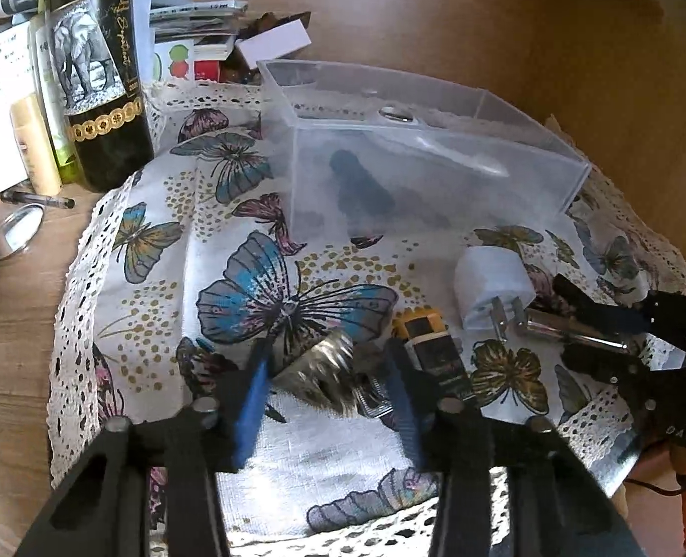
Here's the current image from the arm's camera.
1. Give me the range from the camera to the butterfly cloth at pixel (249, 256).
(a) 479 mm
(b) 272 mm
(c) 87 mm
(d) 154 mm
d
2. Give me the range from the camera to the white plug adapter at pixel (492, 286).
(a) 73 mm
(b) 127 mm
b
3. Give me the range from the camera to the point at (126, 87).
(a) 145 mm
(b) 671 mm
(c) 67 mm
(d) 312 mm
a
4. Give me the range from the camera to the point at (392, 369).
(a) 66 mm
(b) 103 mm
b
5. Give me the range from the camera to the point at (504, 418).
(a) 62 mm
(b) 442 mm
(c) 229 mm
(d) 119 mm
d
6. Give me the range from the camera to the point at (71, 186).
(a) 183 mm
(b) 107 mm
a
